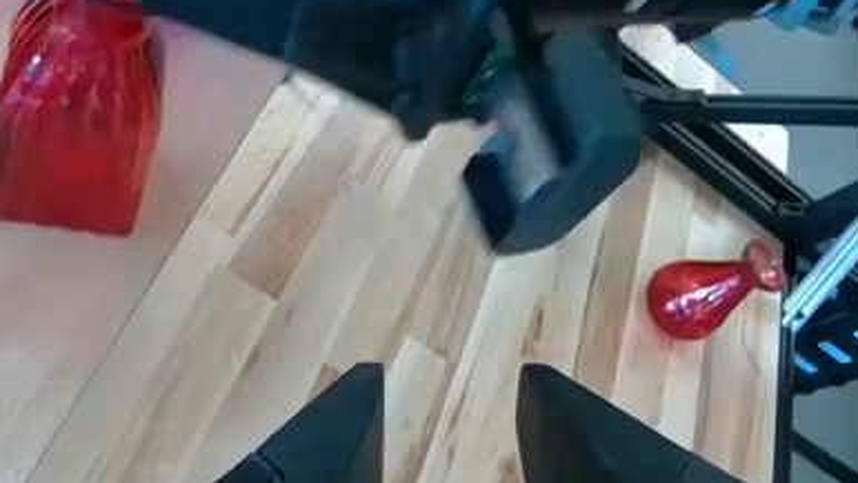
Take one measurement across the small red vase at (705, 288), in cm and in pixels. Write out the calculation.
Physical size ~ 10.2 cm
Opposite edges: (656, 320), (767, 249)
Size in the image = sqrt((767 - 656)**2 + (320 - 249)**2) = 132 px
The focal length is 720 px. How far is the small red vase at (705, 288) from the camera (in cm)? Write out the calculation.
Distance = focal length * physical size / size in the image = 720 * 10.2 / 132 = 55.6 cm
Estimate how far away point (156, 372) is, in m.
0.403
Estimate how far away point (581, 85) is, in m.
0.155
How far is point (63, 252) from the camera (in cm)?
25.8
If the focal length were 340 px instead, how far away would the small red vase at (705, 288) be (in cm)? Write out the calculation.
Distance = focal length * physical size / size in the image = 340 * 10.2 / 132 = 26.3 cm
